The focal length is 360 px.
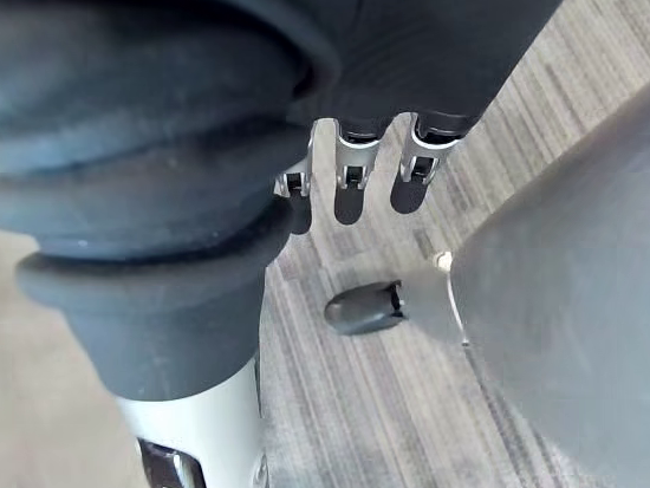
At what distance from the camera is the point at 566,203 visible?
0.328ft

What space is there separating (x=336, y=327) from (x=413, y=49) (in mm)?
474

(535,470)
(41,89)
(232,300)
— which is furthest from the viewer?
(535,470)

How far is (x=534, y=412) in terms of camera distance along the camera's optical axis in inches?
4.96

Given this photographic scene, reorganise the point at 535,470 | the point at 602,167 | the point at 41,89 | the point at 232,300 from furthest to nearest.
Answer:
the point at 535,470, the point at 602,167, the point at 232,300, the point at 41,89

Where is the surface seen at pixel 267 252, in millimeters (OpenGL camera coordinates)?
(-11, -2, -65)

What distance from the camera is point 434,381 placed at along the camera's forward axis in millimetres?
544

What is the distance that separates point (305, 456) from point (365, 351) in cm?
18.5

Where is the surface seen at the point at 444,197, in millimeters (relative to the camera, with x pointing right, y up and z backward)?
(191, 73, -581)

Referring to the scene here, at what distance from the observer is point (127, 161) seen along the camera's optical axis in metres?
0.043

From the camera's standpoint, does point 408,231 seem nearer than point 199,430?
No

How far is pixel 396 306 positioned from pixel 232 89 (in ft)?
1.483

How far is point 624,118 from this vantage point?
8.6 cm

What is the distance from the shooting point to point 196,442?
0.221 feet

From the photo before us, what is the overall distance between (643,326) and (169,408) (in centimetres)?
9.9

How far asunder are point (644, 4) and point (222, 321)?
0.878 m

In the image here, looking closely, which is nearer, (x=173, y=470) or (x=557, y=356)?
(x=173, y=470)

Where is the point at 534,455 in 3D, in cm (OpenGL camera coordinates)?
(29.7, -30.1, -52.0)

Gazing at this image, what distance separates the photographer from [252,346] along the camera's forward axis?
73 mm

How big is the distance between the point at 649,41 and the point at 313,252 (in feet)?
2.109

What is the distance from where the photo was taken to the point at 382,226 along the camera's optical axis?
22.96 inches

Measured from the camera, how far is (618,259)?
0.273 ft

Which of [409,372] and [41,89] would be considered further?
[409,372]
